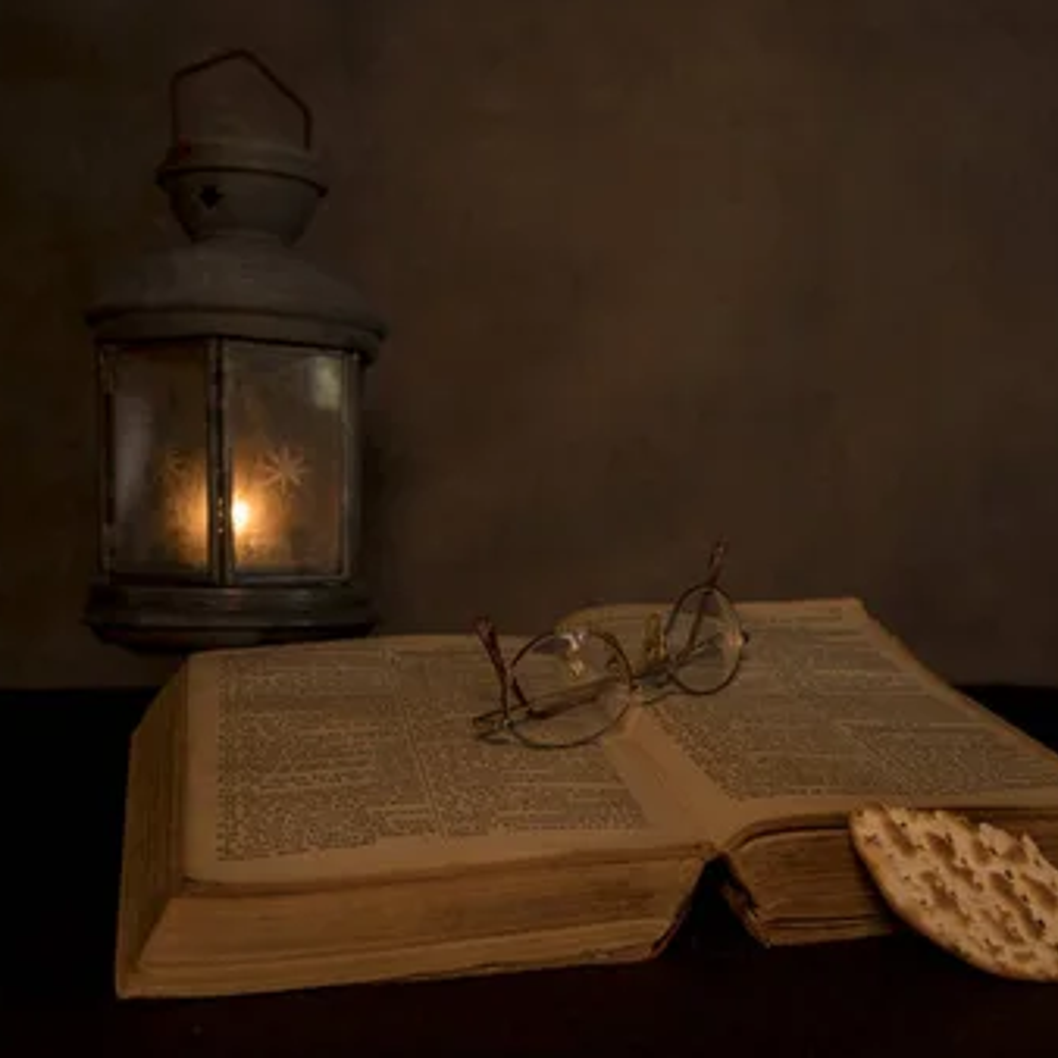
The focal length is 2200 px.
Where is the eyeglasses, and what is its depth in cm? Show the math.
Location: (605, 671)
Endpoints: (474, 718), (740, 621)
Span in the image = √((740 - 474)² + (718 - 621)²) = 283 px
True span ≈ 12.9 cm
Depth = focal length · true span / span in the image = 2200 · 12.9 / 283 = 100.3 cm
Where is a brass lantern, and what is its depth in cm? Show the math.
Location: (230, 408)
Endpoints: (223, 646), (242, 51)
Span in the image = √((242 - 223)² + (646 - 51)²) = 595 px
True span ≈ 31.9 cm
Depth = focal length · true span / span in the image = 2200 · 31.9 / 595 = 117.9 cm
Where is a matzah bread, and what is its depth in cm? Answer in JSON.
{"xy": [984, 893], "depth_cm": 82.0}
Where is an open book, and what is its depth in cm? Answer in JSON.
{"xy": [549, 837], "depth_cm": 81.2}
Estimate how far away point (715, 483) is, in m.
1.596
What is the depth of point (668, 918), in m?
0.819
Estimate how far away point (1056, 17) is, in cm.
161.5
